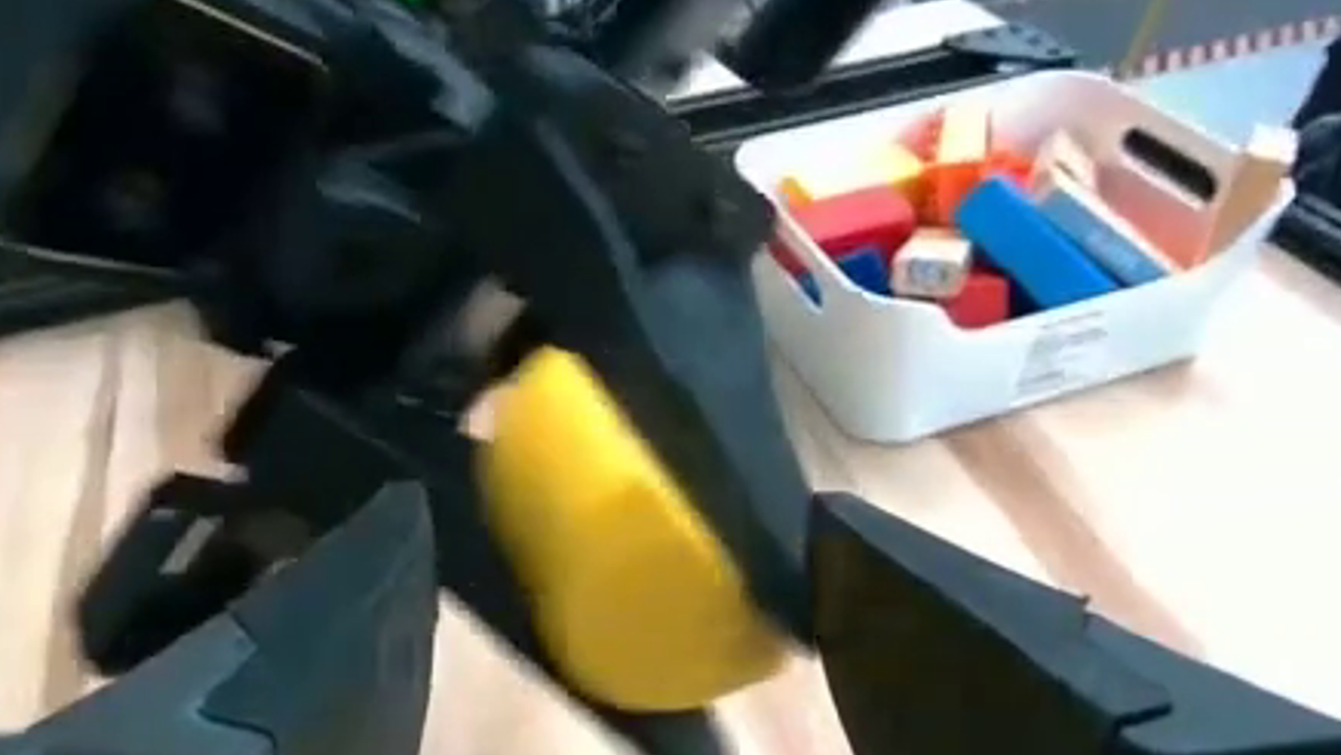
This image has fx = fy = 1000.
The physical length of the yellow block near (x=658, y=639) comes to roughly 4.7 cm.
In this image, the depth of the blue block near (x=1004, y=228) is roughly 41.3 cm.
